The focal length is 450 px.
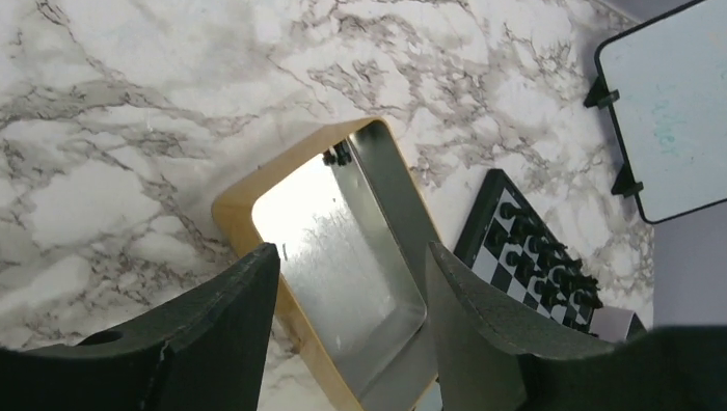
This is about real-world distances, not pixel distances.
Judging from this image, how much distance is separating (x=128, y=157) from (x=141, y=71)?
4.8cm

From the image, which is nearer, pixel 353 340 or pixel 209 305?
pixel 209 305

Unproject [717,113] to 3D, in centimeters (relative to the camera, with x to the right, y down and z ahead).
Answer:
(46.3, -12.0, 56.9)

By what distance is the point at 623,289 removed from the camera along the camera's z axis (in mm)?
684

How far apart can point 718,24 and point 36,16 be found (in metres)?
0.664

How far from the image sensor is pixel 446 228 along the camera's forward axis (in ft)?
1.346

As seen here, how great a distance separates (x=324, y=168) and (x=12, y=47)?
18.2 centimetres

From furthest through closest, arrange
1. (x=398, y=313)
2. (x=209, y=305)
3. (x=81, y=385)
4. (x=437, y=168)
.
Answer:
(x=437, y=168) > (x=398, y=313) > (x=209, y=305) > (x=81, y=385)

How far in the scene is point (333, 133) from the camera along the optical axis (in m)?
0.286

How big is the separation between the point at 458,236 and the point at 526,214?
0.306 feet

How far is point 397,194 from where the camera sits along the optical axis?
12.99 inches

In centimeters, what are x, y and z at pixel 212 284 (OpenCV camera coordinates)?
(-3.5, 1.8, 10.6)

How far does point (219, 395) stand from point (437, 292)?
0.059m

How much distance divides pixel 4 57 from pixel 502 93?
1.325 feet

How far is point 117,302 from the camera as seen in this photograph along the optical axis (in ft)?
0.790

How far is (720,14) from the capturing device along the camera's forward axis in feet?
1.671

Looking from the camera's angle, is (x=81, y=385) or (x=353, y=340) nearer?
(x=81, y=385)

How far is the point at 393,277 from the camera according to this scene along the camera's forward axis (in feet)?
1.202

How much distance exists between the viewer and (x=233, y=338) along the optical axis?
99 millimetres

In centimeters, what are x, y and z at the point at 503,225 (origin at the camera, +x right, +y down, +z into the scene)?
(13.7, 2.0, 43.9)

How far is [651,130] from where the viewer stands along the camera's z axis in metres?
0.593

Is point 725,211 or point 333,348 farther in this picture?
point 725,211

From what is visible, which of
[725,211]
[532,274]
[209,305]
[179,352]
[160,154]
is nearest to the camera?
[179,352]
